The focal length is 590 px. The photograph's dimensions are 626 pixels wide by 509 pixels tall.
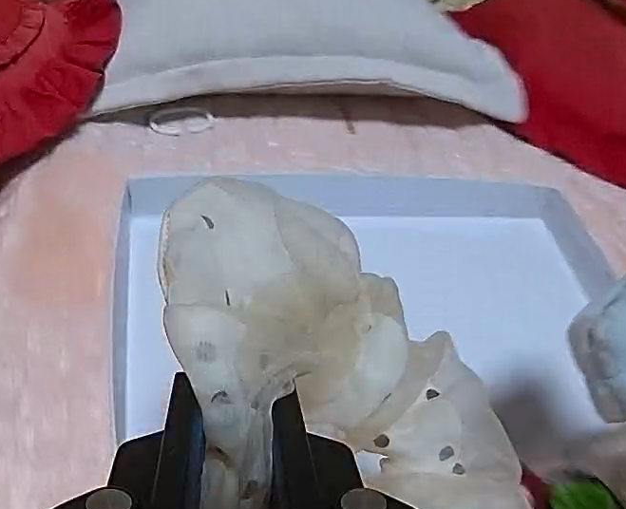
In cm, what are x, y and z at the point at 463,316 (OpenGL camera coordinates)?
(9.8, -4.0, -37.0)

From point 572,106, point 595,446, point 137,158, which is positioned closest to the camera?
point 595,446

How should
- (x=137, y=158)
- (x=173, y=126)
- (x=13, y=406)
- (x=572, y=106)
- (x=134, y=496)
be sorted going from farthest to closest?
(x=572, y=106), (x=173, y=126), (x=137, y=158), (x=13, y=406), (x=134, y=496)

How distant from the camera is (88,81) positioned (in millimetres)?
404

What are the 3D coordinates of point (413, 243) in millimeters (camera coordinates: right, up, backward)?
(72, 8, -412)

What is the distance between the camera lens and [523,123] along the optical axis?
54.7cm

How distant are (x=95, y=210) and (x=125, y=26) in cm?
17.2

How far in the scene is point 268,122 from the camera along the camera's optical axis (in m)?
0.490

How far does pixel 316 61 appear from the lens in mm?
464

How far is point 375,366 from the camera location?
0.141 m

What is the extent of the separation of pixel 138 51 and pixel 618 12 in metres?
1.176

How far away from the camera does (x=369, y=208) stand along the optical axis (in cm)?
42.0

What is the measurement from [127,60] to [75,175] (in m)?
0.110

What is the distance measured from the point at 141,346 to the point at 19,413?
3.06 inches

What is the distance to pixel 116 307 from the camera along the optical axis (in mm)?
297

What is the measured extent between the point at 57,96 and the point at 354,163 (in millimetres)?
236

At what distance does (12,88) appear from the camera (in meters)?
0.365

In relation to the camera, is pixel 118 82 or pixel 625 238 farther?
pixel 625 238

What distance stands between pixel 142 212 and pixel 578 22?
0.548 metres

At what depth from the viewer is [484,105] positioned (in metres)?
0.512

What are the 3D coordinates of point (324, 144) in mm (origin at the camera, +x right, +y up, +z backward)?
(10, 91, -480)

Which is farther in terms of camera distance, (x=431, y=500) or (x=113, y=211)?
(x=113, y=211)

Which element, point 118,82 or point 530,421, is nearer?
point 530,421
